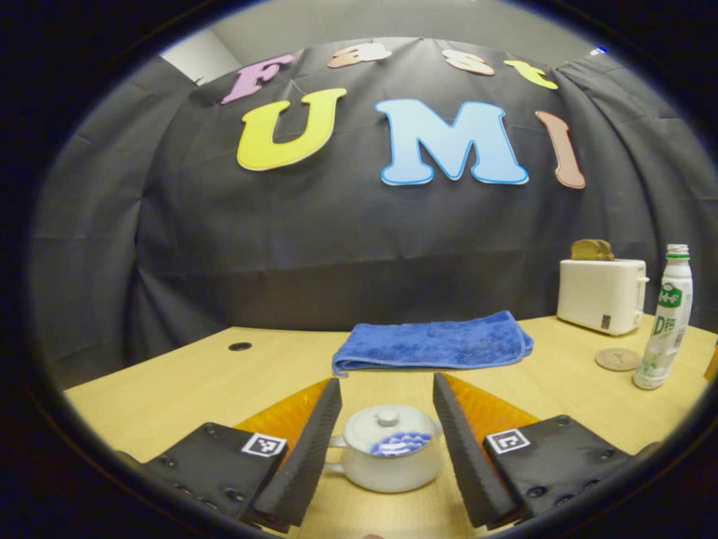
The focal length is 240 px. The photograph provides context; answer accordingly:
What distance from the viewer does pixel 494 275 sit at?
0.520m

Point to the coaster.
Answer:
(617, 359)

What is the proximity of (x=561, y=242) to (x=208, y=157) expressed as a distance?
114.4 cm

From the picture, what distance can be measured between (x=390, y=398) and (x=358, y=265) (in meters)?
0.359

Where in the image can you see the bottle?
(666, 318)

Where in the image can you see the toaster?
[602,294]

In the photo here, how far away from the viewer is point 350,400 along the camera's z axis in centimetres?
28.1

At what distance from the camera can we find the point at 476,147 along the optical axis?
0.507m

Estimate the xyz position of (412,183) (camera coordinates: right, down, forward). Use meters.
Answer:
(0.126, -0.241, 0.537)

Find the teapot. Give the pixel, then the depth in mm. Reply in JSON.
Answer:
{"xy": [387, 456], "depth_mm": 100}

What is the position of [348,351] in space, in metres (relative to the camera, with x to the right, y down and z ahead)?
(-0.019, 0.159, 0.387)

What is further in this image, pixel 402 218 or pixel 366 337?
pixel 402 218

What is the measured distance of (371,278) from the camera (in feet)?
1.849

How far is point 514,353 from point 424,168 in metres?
0.511

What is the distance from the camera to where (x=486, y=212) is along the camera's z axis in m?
0.513

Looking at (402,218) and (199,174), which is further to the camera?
(199,174)

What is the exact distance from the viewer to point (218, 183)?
0.608 metres

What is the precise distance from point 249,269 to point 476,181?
2.135ft

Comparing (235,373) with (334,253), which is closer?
(235,373)

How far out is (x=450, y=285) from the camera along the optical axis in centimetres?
53.8

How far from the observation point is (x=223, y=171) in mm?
606
